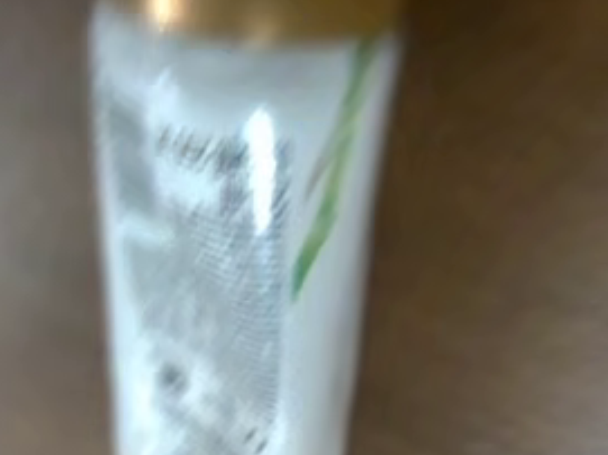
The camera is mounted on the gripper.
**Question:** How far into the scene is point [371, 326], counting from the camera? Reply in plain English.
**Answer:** Around 173 mm.

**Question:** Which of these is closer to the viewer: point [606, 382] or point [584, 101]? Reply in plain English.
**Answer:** The closer one is point [584, 101].

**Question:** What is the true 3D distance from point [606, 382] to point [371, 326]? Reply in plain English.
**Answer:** Just about 54 mm.

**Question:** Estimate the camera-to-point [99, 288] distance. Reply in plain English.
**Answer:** Looks like 195 mm.

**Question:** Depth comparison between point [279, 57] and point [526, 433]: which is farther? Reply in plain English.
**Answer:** Point [526, 433], it's more distant.

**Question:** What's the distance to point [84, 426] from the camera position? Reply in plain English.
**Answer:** That's 220 mm.

